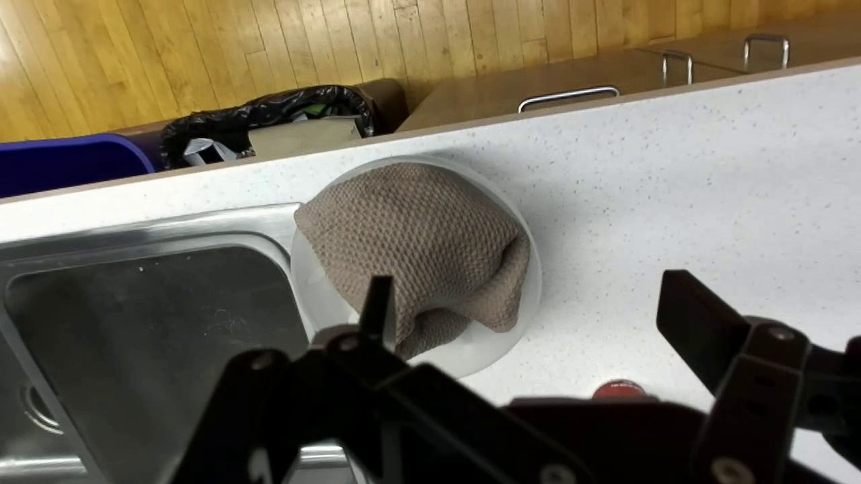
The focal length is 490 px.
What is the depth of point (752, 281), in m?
0.441
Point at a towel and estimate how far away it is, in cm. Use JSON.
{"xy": [405, 222], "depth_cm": 35.1}
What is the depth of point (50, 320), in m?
0.601
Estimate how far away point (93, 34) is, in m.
1.239
